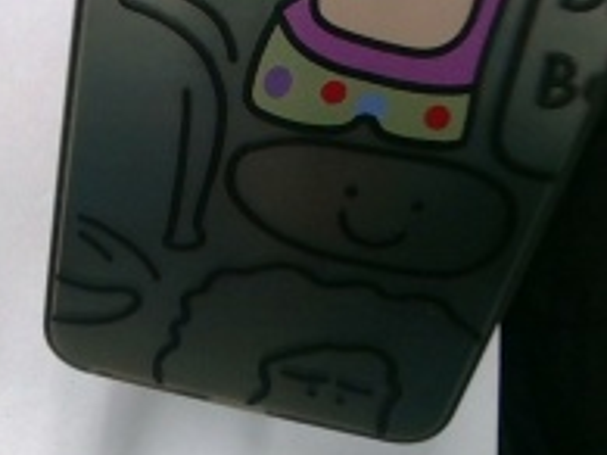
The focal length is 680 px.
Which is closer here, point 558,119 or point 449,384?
point 558,119

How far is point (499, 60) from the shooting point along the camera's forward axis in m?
0.099

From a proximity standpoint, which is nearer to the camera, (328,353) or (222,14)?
(222,14)

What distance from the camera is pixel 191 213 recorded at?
110 millimetres

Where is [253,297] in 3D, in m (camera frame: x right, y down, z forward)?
(-0.009, 0.012, 0.117)

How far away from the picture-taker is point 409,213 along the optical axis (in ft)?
0.361

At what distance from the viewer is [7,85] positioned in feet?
0.575

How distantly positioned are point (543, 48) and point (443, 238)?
0.107 feet

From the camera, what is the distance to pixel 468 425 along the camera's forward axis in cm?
18.0

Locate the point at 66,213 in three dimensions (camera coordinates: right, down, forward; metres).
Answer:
(-0.040, -0.002, 0.110)

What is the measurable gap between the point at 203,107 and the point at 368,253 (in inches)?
1.42

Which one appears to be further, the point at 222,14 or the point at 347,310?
the point at 347,310

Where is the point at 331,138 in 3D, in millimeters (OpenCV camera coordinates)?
(4, -14, 104)

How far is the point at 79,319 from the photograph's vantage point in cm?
11.9

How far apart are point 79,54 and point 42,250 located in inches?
3.29

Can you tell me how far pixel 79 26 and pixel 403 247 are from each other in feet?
0.203

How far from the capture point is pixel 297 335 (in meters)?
0.120

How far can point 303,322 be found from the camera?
0.119 meters

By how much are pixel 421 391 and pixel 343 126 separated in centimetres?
5.2

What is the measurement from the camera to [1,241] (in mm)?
166

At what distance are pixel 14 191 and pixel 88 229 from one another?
0.234ft
